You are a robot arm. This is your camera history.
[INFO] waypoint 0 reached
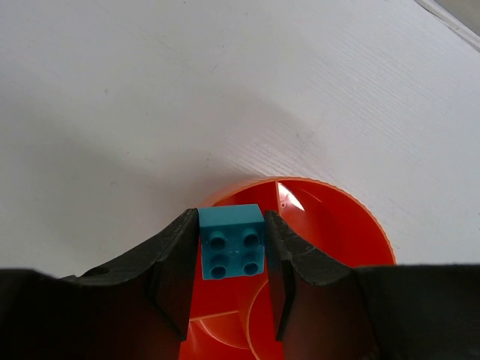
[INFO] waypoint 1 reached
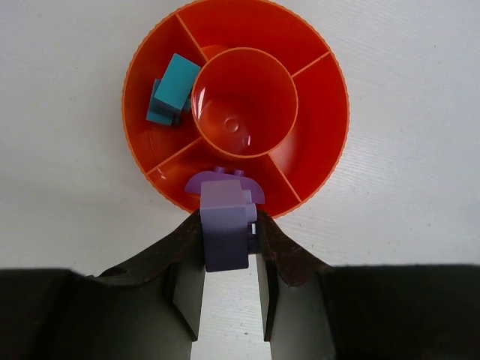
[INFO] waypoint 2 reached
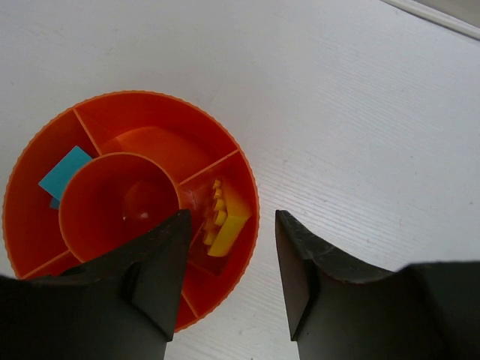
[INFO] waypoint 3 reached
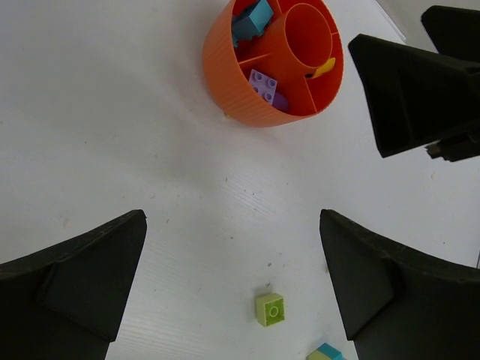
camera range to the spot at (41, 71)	11 inches.
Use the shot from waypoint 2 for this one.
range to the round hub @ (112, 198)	8 inches.
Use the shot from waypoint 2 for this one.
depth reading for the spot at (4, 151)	10 inches.
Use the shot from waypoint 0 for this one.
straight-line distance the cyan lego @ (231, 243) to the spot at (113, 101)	7 inches.
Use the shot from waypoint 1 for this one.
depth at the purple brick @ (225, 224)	5 inches.
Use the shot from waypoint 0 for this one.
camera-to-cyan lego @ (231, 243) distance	5 inches.
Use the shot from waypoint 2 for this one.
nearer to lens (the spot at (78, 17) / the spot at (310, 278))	The spot at (310, 278).
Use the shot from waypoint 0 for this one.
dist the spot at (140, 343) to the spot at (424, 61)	13 inches.
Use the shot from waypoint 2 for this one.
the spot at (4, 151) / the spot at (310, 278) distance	12 inches.
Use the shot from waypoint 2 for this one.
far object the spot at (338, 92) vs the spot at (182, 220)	The spot at (338, 92).
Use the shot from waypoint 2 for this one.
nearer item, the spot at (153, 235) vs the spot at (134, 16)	The spot at (153, 235).
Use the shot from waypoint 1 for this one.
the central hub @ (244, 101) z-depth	9 inches.
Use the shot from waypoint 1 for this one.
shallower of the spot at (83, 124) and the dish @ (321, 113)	The dish @ (321, 113).
